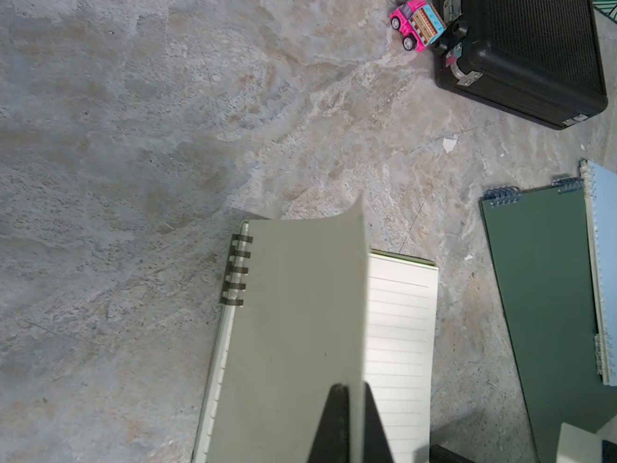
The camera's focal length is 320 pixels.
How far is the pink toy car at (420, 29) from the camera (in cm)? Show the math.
Actual size ≈ 4.3 cm
Endpoints: (405, 4), (429, 44)
Apparent size = √((429 − 405)² + (44 − 4)²) = 47 px
Depth = focal length × actual size ÷ apparent size = 320 × 4.3 ÷ 47 = 29.3 cm
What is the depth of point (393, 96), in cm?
31.3
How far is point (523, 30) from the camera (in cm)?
31.5
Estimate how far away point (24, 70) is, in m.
0.195
